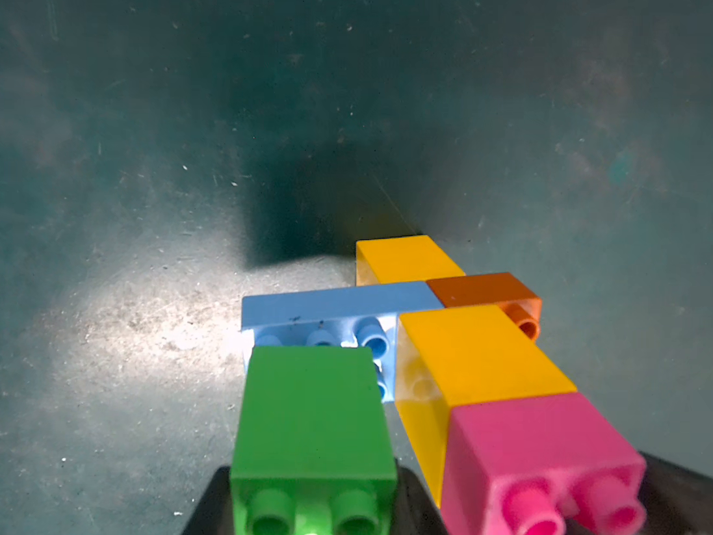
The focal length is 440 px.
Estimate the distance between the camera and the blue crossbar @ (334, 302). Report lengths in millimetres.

132

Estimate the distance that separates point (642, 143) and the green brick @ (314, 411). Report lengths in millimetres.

186

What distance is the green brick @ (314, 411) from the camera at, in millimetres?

94

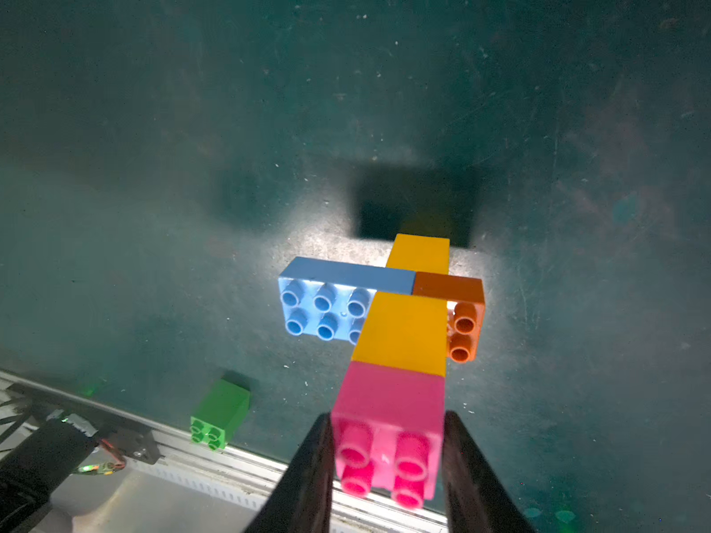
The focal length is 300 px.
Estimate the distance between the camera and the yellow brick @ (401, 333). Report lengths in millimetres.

112

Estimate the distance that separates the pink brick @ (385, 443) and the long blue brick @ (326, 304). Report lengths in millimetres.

69

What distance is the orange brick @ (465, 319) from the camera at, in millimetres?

129

